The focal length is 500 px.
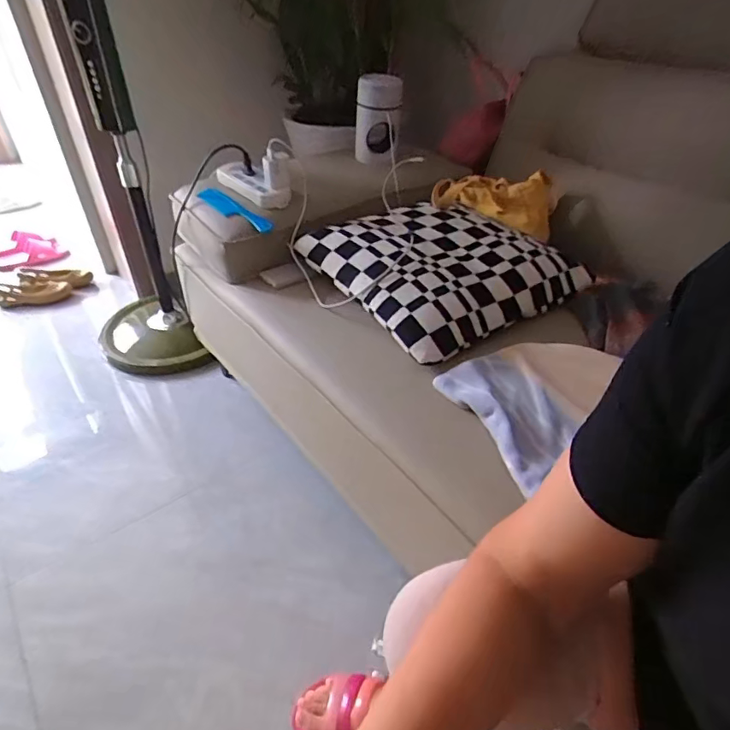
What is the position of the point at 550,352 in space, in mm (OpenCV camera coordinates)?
(294, -20, 792)

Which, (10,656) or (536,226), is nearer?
(10,656)

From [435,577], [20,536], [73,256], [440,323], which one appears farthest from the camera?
[73,256]

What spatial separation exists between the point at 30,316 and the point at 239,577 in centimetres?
127.6

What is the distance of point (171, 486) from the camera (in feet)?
3.55

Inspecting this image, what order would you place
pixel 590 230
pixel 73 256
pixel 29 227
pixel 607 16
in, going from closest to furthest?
pixel 607 16, pixel 590 230, pixel 73 256, pixel 29 227

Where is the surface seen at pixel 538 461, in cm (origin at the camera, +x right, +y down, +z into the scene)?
(21.5, 11.9, 61.6)

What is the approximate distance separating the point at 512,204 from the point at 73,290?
1478 millimetres

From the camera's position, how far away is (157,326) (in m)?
1.50

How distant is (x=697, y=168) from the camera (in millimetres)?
1096

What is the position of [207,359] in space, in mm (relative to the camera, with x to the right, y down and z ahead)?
(-442, -16, 1398)

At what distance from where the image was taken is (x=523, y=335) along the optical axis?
0.84m

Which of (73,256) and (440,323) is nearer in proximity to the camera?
(440,323)

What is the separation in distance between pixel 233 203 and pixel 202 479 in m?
0.59

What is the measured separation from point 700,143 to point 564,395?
2.428 feet

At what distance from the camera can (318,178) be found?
3.733 ft

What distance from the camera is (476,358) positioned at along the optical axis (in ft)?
2.57

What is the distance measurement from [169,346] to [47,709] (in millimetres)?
919

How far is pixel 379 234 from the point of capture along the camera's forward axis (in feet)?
3.10

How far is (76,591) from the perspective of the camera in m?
0.91

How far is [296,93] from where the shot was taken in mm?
1499

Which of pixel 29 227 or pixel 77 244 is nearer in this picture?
pixel 77 244

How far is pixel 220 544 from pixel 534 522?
2.672 ft
